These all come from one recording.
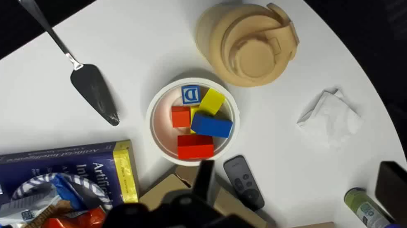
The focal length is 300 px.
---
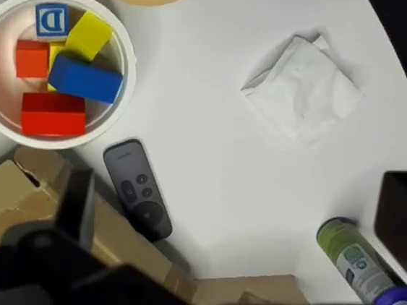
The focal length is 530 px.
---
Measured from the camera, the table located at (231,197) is 65.8 centimeters away.
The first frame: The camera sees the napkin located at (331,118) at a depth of 59.5 centimeters.
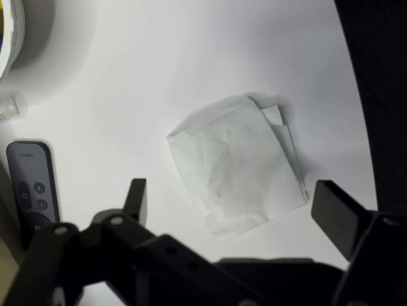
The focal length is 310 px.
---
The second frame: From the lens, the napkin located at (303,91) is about 57.8 centimeters away.
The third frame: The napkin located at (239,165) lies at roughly 26.8 centimeters from the camera.
